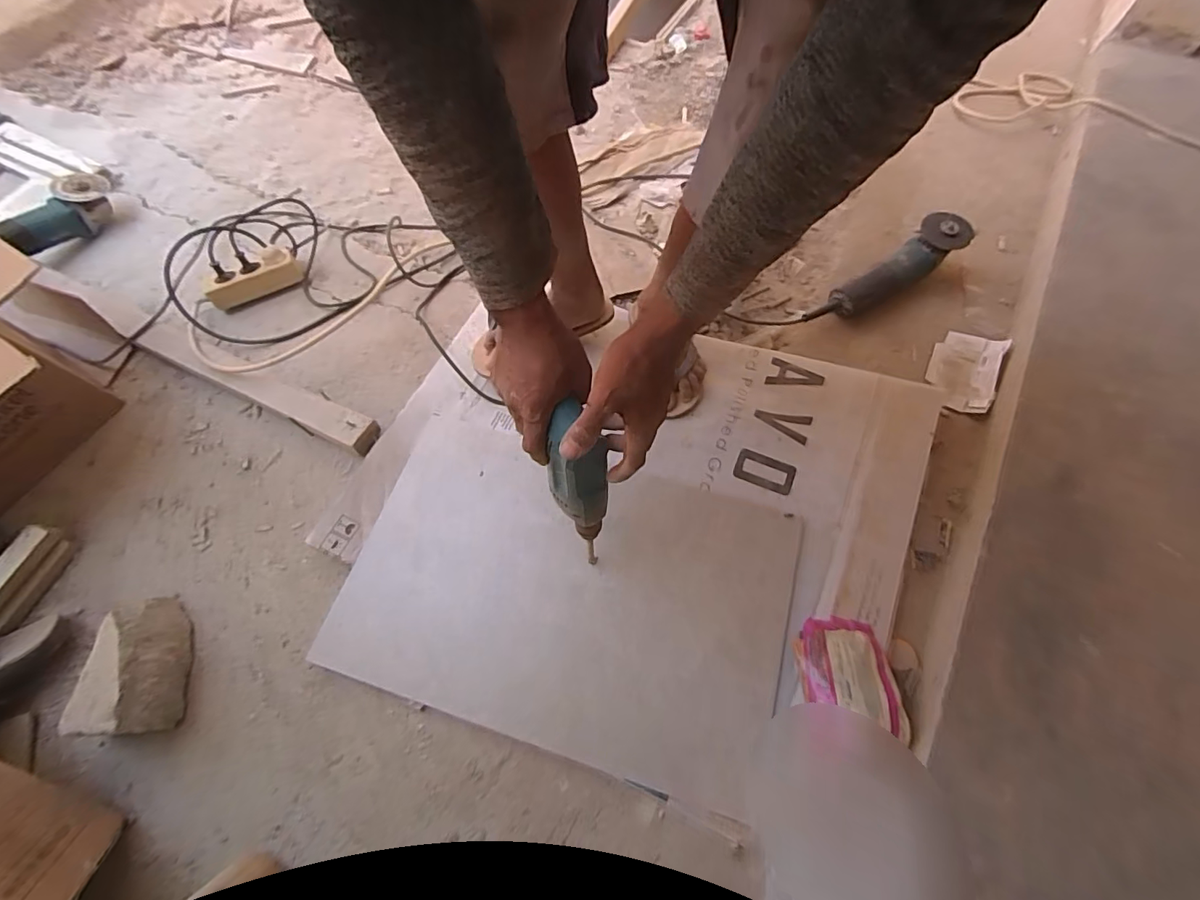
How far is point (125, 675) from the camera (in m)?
0.601
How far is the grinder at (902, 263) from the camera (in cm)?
89.6
